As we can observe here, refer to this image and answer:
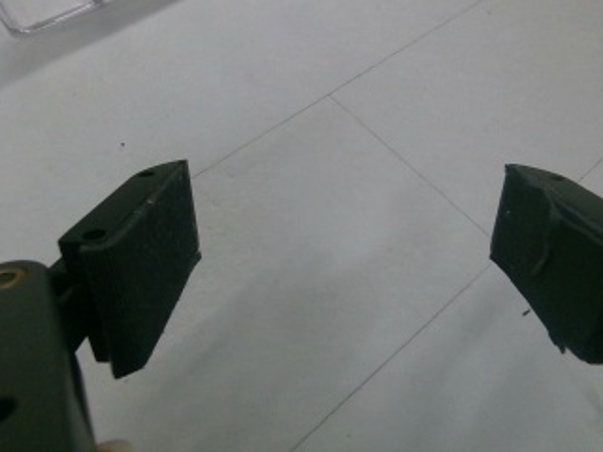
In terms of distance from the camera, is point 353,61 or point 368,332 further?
point 353,61

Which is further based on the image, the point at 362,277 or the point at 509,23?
the point at 509,23

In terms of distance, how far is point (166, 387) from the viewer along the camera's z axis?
0.120m

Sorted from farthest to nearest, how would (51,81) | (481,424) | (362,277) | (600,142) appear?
(51,81) → (600,142) → (362,277) → (481,424)

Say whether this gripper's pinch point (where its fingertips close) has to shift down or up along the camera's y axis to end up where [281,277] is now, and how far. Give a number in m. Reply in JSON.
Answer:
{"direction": "down", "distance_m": 0.022}

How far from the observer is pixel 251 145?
0.160 meters

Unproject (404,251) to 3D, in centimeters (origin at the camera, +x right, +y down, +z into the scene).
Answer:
(3.5, 0.9, 13.8)

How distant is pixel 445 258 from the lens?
0.446 ft

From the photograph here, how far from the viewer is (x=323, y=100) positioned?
170 millimetres

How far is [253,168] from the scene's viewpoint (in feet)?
0.509

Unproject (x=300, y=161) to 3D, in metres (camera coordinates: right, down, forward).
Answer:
(0.000, -0.025, 0.156)

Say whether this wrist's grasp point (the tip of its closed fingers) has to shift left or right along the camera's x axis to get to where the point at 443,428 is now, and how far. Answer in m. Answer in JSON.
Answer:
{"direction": "right", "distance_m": 0.031}

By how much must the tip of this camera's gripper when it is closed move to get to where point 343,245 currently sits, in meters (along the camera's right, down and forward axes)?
(0.005, 0.011, 0.032)

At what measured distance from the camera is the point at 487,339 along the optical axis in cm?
12.3

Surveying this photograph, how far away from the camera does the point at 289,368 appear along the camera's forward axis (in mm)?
121

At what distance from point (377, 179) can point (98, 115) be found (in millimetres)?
115

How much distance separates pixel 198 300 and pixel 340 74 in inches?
4.40

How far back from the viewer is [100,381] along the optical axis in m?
0.122

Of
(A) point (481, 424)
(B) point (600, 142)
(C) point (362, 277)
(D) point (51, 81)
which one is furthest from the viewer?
(D) point (51, 81)

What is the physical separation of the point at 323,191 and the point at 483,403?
8.5cm

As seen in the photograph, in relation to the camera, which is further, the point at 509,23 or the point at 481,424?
the point at 509,23

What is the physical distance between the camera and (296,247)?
140 mm

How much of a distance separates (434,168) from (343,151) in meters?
0.035

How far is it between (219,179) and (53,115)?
3.04 inches

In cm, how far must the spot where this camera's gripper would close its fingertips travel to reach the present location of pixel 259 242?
4.2

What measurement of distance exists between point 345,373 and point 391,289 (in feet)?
0.100

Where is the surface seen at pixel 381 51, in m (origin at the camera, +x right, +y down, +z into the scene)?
(0.036, -0.079, 0.183)
